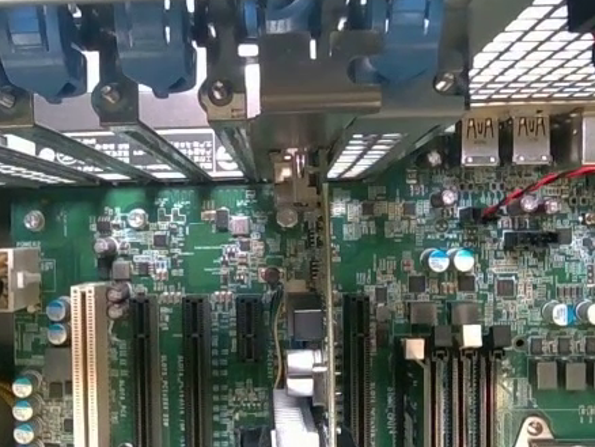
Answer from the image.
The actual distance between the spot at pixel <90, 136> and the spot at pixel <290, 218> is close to 4.0 inches.
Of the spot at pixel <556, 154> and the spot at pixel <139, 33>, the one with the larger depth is the spot at pixel <556, 154>.
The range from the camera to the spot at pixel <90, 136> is 4.6 inches.
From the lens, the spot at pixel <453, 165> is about 7.9 inches away.
